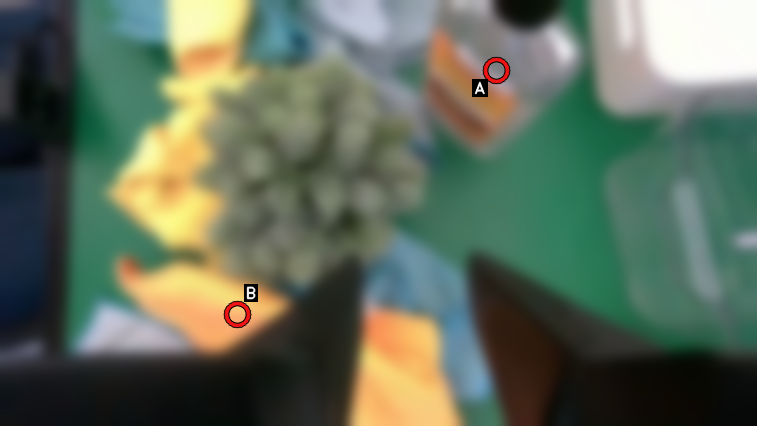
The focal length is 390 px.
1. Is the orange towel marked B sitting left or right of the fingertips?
Left
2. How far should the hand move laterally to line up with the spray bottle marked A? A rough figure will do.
52 millimeters right
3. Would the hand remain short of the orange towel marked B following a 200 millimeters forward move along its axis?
No
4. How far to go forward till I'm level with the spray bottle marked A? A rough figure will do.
121 millimeters
